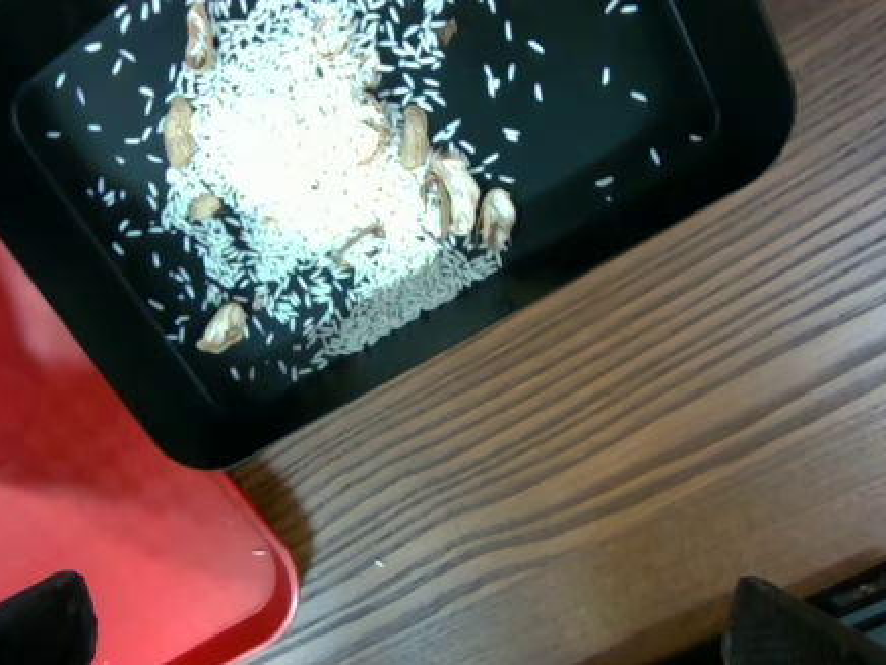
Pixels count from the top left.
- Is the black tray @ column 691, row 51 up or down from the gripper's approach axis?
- up
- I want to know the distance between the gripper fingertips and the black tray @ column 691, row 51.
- approx 0.238 meters
